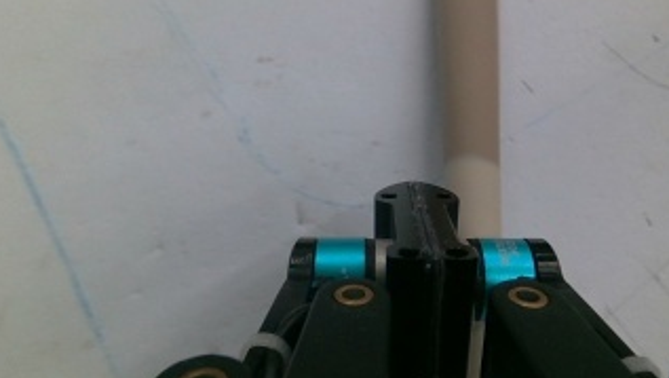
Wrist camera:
Q1. Is the spatula handle at (x=469, y=74) less than 0.06 meters away from where the picture was taken?
A1. no

Q2. When you look at this picture and think about how far things are from the camera, which would you say is nearer, the surface at (x=572, y=72) or the surface at (x=497, y=201)?
A2. the surface at (x=497, y=201)

Q3. farther from camera: the surface at (x=271, y=148) than the surface at (x=182, y=345)?
A3. yes

Q4. i need the depth for the surface at (x=610, y=284)
A4. 0.119 meters

Q5. The surface at (x=281, y=150) — depth?
A5. 0.129 meters

Q6. Please report the distance between the lens and the surface at (x=442, y=66).
A6. 0.147 meters

Q7. Tell me the distance between the spatula handle at (x=469, y=74) and the surface at (x=572, y=72).
A7. 0.043 meters

